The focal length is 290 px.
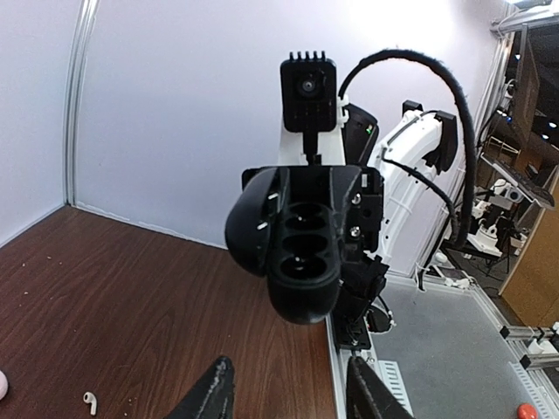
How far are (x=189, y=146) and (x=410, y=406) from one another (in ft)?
2.280

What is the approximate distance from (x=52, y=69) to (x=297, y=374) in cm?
83.4

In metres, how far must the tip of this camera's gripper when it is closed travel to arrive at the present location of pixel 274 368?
0.363

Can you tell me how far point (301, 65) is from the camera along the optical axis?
164mm

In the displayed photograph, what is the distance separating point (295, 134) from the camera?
0.202 m

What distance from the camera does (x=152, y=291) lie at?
48.6 centimetres

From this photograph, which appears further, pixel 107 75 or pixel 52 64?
pixel 107 75

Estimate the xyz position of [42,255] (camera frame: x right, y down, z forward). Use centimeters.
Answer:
(-50.1, 7.6, 45.5)

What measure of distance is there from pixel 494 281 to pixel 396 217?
10.608 ft

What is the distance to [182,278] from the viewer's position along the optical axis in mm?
547

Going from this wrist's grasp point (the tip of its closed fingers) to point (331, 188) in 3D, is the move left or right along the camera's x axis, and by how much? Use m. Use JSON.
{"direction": "right", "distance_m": 0.023}

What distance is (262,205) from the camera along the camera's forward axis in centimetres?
10.1

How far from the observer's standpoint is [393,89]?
1.965 feet

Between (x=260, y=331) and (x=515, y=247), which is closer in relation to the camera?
(x=260, y=331)

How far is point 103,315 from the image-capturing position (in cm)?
39.6

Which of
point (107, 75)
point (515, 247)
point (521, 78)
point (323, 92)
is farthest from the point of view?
point (515, 247)

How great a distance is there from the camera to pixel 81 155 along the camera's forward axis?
0.667 metres

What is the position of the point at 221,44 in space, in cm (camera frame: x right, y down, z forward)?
(-14.6, -38.8, 56.6)

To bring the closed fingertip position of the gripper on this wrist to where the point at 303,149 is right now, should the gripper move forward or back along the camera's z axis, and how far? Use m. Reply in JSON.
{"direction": "forward", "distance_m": 0.110}

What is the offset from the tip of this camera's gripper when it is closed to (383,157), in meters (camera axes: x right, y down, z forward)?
(0.128, -0.135, 0.283)

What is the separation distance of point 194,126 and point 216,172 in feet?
0.402

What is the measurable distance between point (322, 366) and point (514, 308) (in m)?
2.922

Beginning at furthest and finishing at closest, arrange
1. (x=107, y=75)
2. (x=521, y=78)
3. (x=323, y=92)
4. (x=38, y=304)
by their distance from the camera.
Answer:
(x=107, y=75) > (x=521, y=78) > (x=38, y=304) > (x=323, y=92)

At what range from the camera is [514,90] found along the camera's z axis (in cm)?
42.8

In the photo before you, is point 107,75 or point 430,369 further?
point 107,75

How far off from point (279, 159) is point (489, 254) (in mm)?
1288

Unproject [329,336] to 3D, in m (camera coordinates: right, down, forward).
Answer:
(0.078, 0.215, 0.503)
